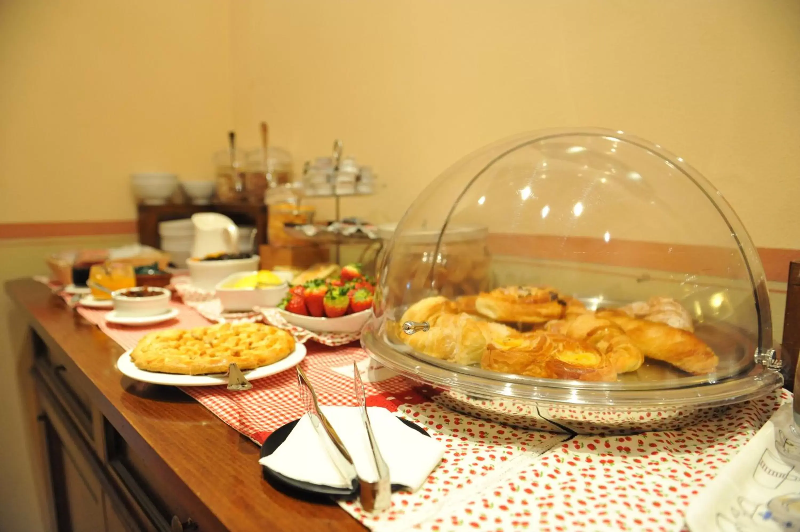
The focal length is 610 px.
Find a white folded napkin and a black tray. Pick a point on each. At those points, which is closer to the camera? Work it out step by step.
White folded napkin: at (354, 438), depth ≈ 59.2 cm
Black tray: at (304, 486), depth ≈ 53.2 cm
Compare the depths: 53.2 < 59.2
Closer to the camera: black tray
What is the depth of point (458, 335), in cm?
72.8
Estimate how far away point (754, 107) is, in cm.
85.1
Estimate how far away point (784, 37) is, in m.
0.82
